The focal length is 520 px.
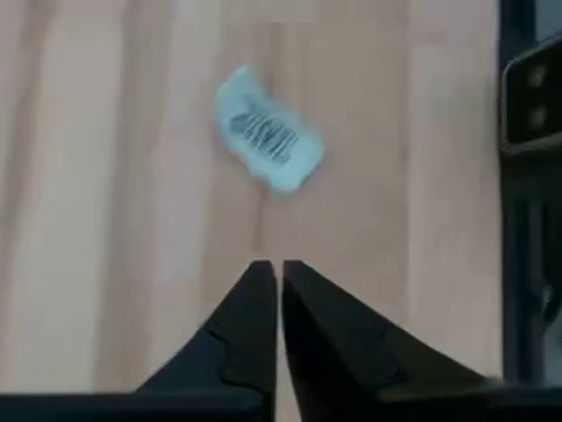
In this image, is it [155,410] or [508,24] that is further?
[508,24]

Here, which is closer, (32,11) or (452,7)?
(32,11)

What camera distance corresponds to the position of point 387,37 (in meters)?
0.258

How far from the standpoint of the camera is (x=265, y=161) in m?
0.242

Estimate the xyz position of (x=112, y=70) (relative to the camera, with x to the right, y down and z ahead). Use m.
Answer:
(-0.082, -0.068, 0.239)

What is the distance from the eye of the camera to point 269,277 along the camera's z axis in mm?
97

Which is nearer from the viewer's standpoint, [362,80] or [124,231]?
[124,231]

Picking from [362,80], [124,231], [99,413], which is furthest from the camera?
[362,80]

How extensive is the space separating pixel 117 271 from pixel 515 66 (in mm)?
205

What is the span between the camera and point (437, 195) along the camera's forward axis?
25.3 centimetres

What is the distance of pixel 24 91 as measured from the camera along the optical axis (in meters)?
0.232

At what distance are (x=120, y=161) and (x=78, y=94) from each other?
39 millimetres

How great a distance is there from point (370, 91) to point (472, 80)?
5.1 cm

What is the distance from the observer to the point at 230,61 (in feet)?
0.810

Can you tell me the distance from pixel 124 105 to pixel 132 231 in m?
0.060

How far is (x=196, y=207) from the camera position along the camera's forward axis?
238 millimetres

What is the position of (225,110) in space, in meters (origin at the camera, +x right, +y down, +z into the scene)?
(-0.027, -0.048, 0.244)

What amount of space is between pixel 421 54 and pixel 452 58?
16 mm

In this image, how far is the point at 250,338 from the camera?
0.072m

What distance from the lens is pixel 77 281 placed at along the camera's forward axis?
227 millimetres

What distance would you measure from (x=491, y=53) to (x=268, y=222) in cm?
14.0

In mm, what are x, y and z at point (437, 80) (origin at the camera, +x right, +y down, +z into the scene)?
(76, -64, 259)

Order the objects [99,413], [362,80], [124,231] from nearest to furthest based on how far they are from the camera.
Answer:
[99,413]
[124,231]
[362,80]
